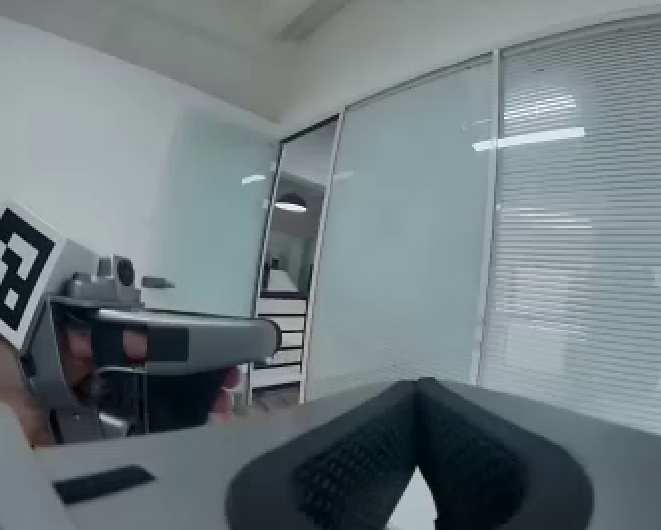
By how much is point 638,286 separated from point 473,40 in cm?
130.2

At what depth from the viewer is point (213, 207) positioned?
7.753ft

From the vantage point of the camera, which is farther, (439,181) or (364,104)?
(364,104)

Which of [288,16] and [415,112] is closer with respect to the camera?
[415,112]

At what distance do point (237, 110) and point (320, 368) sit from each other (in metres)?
2.087

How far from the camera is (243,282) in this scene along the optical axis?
256.2 centimetres

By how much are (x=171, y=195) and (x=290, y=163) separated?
38.36 inches

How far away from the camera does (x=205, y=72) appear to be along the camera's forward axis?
2220 millimetres

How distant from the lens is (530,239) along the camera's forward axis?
87.6cm

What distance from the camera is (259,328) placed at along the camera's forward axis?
0.637 feet

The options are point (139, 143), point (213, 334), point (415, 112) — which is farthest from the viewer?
point (139, 143)

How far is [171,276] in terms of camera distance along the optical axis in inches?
88.29

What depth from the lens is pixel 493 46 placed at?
99.4 cm

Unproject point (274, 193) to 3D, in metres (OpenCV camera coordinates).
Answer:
(-0.488, -0.602, 2.576)

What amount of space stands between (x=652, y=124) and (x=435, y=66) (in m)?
1.041

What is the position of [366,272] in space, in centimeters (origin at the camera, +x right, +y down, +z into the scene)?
(17.7, 4.2, 151.2)

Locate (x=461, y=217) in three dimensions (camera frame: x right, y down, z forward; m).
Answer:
(0.517, -0.188, 1.103)

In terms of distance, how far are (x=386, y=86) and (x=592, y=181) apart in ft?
4.077

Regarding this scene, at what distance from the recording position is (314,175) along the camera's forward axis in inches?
88.97

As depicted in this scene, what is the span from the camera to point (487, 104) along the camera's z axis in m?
1.031

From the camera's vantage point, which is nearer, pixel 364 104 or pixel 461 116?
pixel 461 116

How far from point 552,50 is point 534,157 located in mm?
497

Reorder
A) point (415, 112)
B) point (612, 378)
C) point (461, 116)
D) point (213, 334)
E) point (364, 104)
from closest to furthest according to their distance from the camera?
point (213, 334)
point (612, 378)
point (461, 116)
point (415, 112)
point (364, 104)
